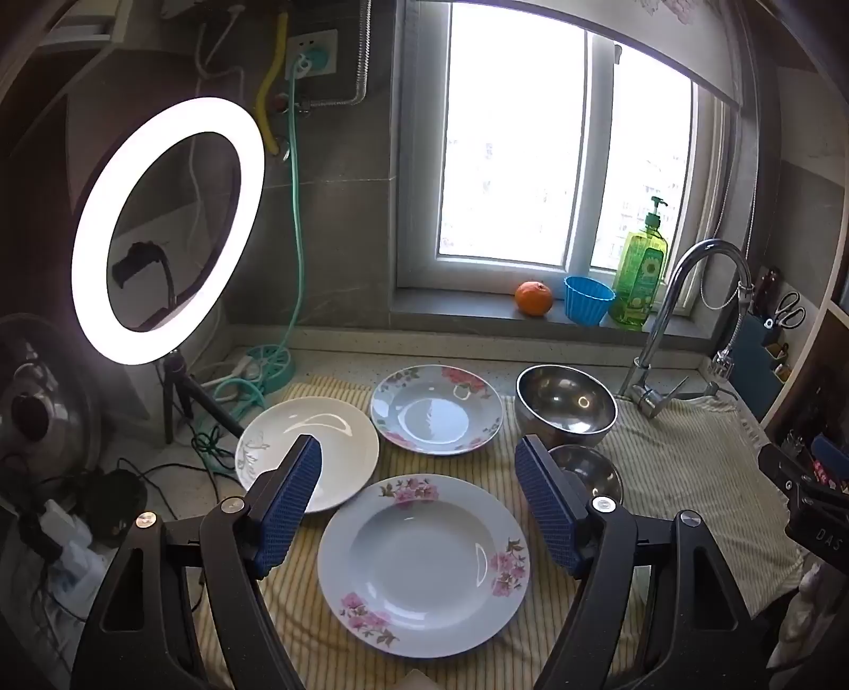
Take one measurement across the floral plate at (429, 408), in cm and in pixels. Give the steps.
Actual size ~ 18.0 cm
Edges: (370, 410), (502, 410)
Size in pixels = 502 - 370 = 132 px
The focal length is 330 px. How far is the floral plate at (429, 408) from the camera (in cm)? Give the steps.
Depth = focal length * actual size / size in pixels = 330 * 18.0 / 132 = 45.0 cm
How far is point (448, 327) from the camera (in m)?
0.61
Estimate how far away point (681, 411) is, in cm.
46.0
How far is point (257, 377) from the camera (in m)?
0.51
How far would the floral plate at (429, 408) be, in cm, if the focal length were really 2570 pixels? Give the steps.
Depth = focal length * actual size / size in pixels = 2570 * 18.0 / 132 = 350.5 cm
